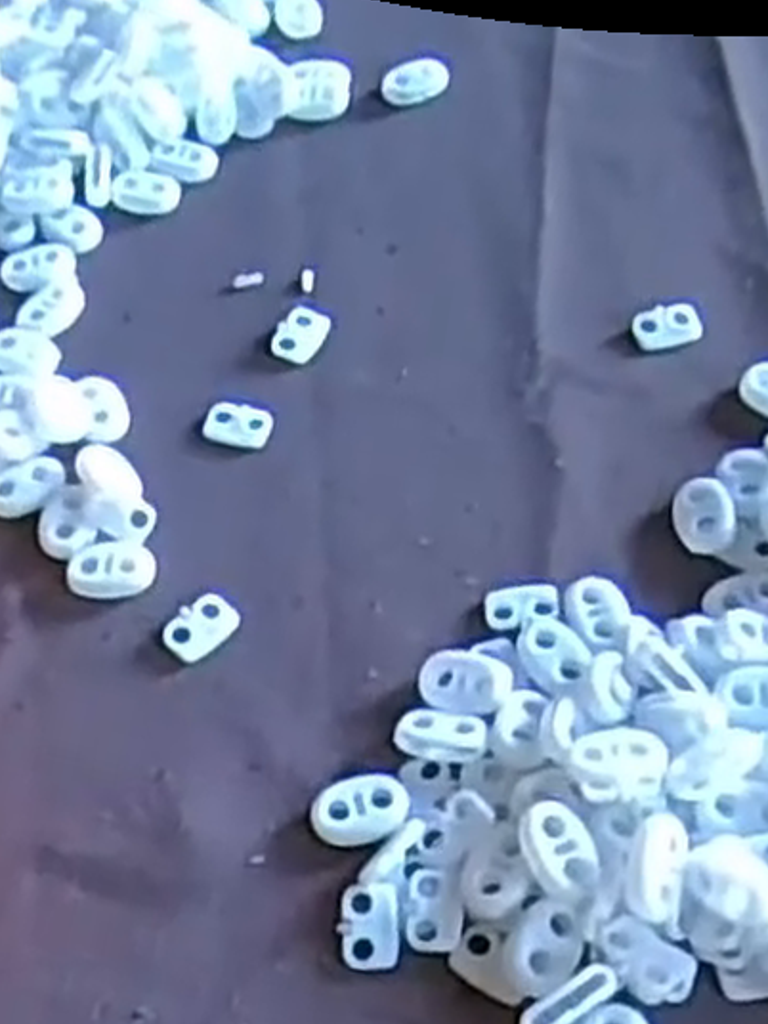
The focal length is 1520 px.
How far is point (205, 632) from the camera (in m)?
0.384
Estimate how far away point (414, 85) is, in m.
0.495
